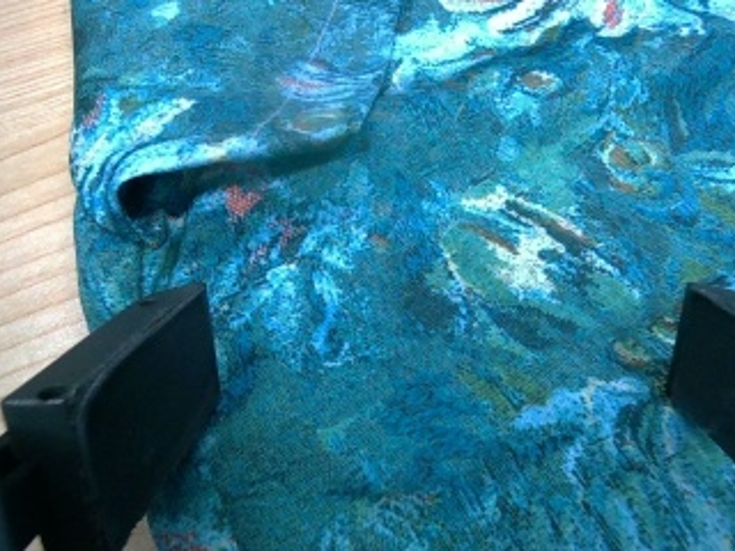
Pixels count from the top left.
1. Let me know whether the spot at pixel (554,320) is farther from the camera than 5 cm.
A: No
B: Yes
B
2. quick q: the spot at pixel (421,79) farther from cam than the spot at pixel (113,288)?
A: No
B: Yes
B
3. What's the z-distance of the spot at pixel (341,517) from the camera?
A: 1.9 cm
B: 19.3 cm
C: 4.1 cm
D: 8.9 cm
D
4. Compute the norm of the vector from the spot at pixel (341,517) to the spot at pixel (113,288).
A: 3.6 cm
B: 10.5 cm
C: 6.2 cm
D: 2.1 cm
C
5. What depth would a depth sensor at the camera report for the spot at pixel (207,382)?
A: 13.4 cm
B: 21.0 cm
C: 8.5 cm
C
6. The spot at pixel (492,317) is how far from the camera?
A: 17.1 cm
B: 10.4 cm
B
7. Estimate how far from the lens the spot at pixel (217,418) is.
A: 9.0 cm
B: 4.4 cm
A
